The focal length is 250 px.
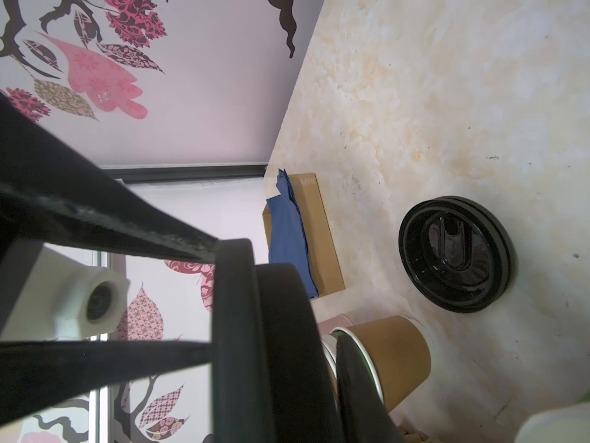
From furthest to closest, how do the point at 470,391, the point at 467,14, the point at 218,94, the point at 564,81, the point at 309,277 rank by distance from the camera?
the point at 218,94 > the point at 309,277 > the point at 470,391 > the point at 467,14 > the point at 564,81

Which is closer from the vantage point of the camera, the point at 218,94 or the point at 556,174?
the point at 556,174

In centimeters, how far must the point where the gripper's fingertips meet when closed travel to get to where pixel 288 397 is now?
4.9

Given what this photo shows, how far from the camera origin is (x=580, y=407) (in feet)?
0.288

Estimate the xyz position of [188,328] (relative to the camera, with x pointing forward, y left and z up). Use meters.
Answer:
(0.638, 0.264, -0.248)

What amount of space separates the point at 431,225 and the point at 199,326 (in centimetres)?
61.1

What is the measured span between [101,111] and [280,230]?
1.472ft

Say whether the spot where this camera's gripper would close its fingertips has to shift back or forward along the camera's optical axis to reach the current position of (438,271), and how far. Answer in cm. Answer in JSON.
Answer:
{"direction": "forward", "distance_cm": 13.2}

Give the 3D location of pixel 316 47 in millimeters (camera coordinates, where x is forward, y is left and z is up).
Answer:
(411, -38, 278)

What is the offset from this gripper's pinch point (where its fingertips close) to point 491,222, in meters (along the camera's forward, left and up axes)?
(0.079, -0.141, 0.047)

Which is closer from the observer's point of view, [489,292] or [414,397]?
[489,292]

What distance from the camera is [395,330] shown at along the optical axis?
0.874ft

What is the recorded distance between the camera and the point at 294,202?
1.316ft

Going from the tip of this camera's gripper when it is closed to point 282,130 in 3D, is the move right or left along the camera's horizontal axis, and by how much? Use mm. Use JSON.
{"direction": "left", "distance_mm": 33}

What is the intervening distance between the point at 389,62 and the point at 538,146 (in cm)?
17.6

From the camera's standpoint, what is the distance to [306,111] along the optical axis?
0.469 metres

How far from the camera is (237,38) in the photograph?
1.571 ft

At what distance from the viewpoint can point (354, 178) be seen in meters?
0.357

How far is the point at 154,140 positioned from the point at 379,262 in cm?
61.8

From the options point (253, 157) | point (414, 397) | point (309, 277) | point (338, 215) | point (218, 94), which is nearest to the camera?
point (414, 397)

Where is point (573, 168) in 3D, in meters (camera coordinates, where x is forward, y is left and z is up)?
(0.152, -0.182, 0.032)

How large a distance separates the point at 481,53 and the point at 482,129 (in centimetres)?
5.8

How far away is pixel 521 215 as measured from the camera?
0.180m

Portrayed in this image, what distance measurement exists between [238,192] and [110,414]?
0.581 metres

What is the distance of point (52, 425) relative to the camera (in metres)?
0.497

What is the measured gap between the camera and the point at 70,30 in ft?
1.324
